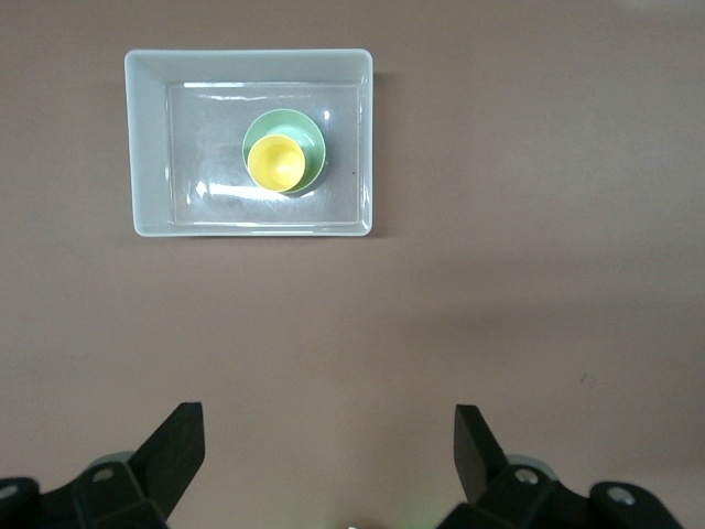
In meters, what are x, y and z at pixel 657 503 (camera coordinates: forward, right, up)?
(0.096, 0.068, -0.053)

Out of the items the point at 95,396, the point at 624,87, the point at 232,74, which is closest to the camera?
the point at 232,74

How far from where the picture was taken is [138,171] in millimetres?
569

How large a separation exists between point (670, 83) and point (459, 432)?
0.758m

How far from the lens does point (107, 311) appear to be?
67.9 cm

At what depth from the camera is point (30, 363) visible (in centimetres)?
68.6

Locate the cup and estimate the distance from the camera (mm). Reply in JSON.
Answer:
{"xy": [275, 164], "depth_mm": 588}

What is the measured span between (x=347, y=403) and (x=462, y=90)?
0.526 meters

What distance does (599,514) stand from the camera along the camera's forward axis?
0.305 ft

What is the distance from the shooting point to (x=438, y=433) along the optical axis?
710mm

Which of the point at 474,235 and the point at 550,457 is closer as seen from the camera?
the point at 474,235

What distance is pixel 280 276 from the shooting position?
677 mm

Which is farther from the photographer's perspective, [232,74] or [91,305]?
[91,305]

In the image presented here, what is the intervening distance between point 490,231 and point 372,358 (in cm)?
27.6

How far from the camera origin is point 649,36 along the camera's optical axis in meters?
0.642

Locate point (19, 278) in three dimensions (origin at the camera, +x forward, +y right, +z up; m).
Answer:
(0.670, -0.534, -0.014)

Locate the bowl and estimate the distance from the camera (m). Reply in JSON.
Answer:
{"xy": [310, 136], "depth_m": 0.634}

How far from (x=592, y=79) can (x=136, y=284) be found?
0.778 metres

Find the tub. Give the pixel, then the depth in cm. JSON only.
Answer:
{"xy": [150, 144], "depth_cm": 60.1}

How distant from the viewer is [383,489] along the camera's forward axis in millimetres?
721
